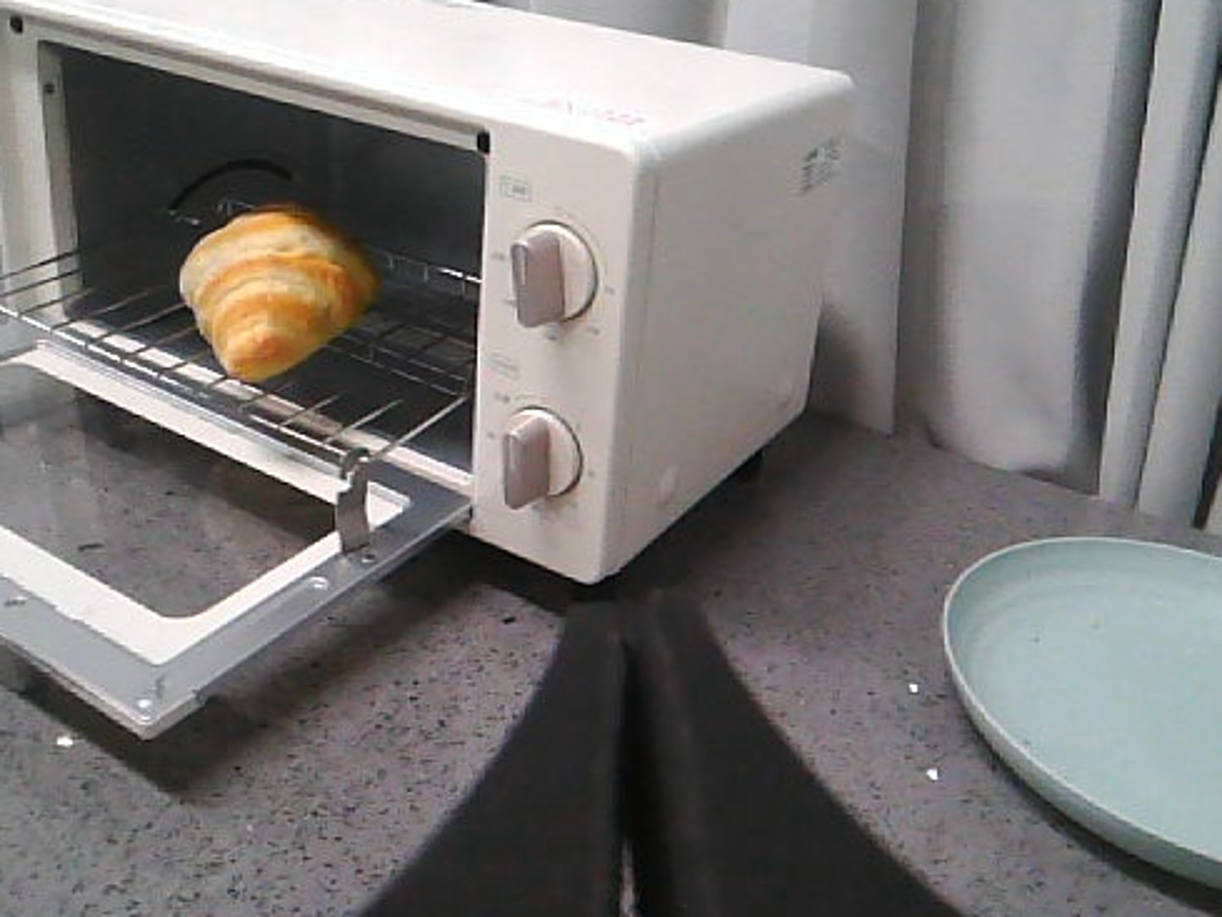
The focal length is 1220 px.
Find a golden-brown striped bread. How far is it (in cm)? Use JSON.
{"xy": [273, 283], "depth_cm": 52.2}
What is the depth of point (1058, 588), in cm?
55.1
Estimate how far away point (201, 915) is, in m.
0.363
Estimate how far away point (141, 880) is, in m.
0.372
